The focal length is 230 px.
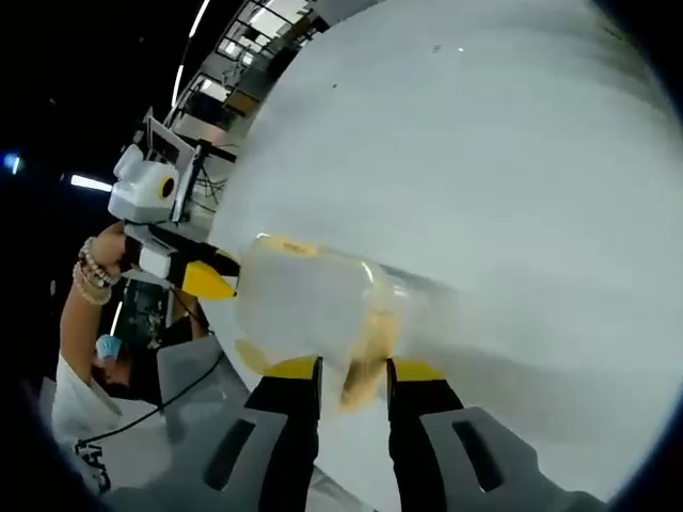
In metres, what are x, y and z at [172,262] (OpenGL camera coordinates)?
(-0.157, -0.003, -0.154)

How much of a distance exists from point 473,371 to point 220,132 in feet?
17.927

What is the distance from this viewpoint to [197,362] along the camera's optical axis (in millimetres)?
380

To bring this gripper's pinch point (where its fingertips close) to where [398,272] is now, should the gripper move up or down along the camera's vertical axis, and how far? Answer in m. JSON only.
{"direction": "up", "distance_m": 0.044}

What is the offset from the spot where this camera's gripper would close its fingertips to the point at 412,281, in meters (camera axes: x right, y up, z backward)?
(0.040, 0.038, -0.055)

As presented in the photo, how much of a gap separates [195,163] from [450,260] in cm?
79.4

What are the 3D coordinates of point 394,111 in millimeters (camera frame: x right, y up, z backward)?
(55, 184, -233)

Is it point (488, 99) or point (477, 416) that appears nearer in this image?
point (477, 416)

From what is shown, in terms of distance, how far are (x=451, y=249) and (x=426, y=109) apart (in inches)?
6.52

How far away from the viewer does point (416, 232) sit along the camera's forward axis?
0.188 metres

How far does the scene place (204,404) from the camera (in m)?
0.286

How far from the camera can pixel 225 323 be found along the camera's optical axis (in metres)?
0.429

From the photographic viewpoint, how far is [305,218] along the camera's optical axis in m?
0.297

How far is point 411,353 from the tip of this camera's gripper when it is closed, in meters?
0.060

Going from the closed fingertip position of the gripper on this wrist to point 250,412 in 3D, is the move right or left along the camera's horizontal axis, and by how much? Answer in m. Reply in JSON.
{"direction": "left", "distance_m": 0.045}

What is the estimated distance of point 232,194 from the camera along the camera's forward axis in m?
0.580

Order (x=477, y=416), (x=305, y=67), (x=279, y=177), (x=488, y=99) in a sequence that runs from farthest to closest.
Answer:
(x=305, y=67) > (x=279, y=177) > (x=488, y=99) > (x=477, y=416)

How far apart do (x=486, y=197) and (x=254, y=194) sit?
17.47 inches

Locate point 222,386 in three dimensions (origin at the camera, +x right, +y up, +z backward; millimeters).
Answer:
(-250, -249, -339)

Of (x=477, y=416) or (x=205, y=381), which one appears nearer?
(x=477, y=416)

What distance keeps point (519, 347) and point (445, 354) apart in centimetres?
5.8

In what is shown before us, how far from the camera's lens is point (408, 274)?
186 millimetres

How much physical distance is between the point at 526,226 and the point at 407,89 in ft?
0.753

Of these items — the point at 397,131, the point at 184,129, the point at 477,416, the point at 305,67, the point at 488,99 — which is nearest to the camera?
the point at 477,416

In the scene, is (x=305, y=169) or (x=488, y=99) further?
(x=305, y=169)

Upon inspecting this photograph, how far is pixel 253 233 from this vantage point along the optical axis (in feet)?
1.328

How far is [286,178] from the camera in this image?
1.192ft
